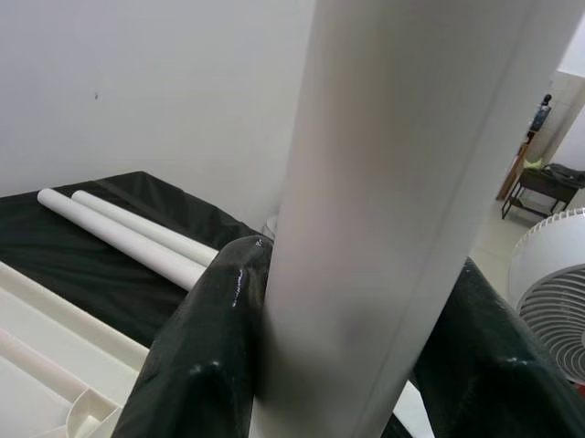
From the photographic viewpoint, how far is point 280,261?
0.205 ft

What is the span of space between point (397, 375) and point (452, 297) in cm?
1.7

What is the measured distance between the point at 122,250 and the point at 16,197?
9.24 inches

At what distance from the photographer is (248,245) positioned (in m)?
0.081

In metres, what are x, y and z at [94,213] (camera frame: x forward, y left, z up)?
(0.549, 0.302, 0.008)

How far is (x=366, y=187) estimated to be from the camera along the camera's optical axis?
53 millimetres

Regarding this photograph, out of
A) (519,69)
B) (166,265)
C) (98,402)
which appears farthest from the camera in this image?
(166,265)

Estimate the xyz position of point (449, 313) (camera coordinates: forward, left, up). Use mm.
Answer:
(64, -26, -16)

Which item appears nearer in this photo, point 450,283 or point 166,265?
point 450,283

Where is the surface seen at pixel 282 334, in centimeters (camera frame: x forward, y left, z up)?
(6.4, 0.3, -2.0)

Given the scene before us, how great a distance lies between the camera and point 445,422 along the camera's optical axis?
0.205 feet

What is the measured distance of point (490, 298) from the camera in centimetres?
6.4

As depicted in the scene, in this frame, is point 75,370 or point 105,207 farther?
point 105,207

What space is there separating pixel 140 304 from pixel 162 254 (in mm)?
76

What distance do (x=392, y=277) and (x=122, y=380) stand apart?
37.1 cm

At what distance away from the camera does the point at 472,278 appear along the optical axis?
0.068 m

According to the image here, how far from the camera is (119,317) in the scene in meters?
0.429

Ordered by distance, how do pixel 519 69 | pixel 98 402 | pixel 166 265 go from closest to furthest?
pixel 519 69 < pixel 98 402 < pixel 166 265

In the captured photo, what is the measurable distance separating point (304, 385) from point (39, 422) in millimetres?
347

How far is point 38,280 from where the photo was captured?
1.466 ft

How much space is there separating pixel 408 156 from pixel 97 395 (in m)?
0.378

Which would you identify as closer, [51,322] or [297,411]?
[297,411]

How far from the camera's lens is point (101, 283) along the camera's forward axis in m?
0.469
